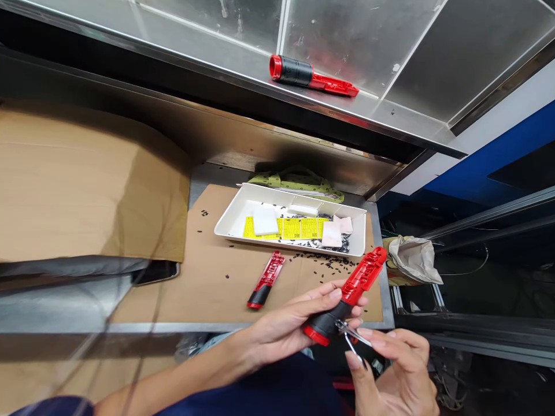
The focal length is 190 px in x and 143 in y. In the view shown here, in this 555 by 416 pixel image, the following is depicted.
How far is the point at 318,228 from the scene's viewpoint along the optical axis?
0.56 meters

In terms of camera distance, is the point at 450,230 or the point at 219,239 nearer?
the point at 219,239

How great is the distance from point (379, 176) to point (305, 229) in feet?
1.23

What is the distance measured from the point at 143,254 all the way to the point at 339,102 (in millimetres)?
516

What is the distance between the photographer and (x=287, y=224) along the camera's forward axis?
583mm

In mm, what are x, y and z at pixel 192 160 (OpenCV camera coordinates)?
(-256, -201, 717)

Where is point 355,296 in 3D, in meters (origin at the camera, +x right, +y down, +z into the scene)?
(0.092, 0.142, 0.212)

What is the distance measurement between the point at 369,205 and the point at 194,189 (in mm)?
585

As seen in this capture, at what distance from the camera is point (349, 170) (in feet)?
2.06

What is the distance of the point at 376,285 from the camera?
484 mm

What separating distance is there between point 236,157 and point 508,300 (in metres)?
2.82

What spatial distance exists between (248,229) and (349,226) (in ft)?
0.96

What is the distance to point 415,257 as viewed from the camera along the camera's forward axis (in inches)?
35.34

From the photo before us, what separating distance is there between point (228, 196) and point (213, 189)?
5.3 centimetres

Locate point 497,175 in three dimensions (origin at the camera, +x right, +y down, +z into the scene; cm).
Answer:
(74.6, -15.2, 45.7)

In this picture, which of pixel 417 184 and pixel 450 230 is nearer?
pixel 417 184

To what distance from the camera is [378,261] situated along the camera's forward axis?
0.22m

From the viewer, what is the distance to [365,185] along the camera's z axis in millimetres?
660

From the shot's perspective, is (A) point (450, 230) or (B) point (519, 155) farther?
(A) point (450, 230)

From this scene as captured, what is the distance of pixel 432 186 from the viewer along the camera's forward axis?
59.2cm

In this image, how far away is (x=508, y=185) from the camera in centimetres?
47.3
